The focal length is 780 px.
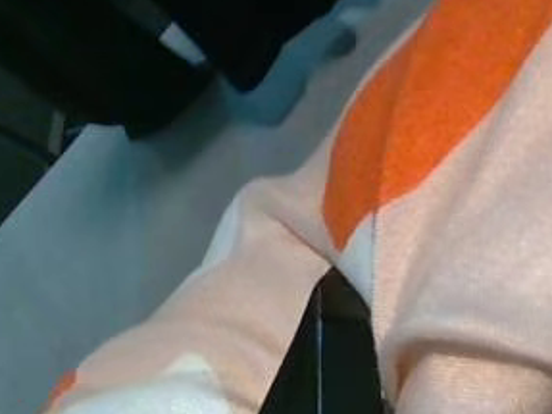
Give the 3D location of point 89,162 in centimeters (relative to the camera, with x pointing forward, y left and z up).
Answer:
(63.7, 15.1, 3.6)

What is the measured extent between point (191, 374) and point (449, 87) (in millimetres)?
65

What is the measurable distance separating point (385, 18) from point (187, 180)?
0.614 ft

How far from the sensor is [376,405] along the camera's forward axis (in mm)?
73

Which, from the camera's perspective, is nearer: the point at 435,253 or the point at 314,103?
the point at 435,253

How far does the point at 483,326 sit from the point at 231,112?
521mm

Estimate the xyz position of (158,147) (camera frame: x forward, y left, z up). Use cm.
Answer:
(60.2, 9.0, 4.6)

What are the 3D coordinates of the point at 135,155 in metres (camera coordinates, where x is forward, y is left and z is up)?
(0.612, 0.109, 0.041)

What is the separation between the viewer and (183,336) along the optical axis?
5.13 inches

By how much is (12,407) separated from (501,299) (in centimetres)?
58.4

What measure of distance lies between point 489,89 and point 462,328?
0.03 m

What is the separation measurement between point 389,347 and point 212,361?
0.06m

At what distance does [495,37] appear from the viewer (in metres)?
0.09

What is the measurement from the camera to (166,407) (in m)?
0.12

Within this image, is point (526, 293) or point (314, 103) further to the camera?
point (314, 103)

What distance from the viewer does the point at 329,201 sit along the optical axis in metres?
0.10

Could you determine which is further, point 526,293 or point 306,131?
point 306,131

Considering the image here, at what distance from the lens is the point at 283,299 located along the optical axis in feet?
0.42

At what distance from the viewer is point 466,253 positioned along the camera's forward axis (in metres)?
0.07

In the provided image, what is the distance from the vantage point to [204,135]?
583 millimetres

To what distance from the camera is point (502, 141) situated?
0.244 ft
